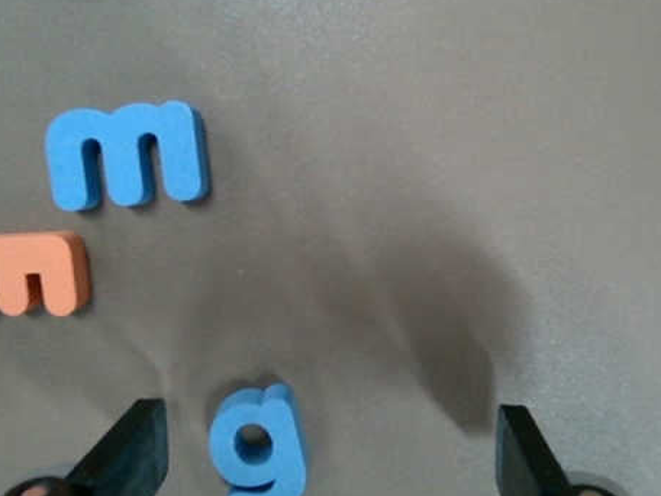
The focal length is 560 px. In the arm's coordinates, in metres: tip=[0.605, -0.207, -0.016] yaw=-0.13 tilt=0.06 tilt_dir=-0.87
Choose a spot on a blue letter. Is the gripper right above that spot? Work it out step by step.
Blue letter: pixel (265, 476)
Going straight down, the gripper lands at: (333, 430)
Offset right in the picture ≈ -0.018 m
Offset up in the picture ≈ -0.002 m
Picture right, in the arm's axes = (cos(yaw), sin(yaw)) = (cos(-0.13), sin(-0.13)) = (0.992, -0.130)
Picture up, in the arm's axes = (-sin(yaw), cos(yaw)) = (0.130, 0.992)
Move = offset right · picture right + offset up · picture up = -0.018 · (0.992, -0.130) + (-0.002) · (0.130, 0.992) = (-0.018, 0.000) m
Target = tip + move = (0.605, -0.207) + (-0.018, 0.000) = (0.587, -0.207) m
Distance to move = √((-0.018)² + 0.000²) = 0.018 m
Lined up (within 0.02 m)? 0.018 < 0.02, so yes
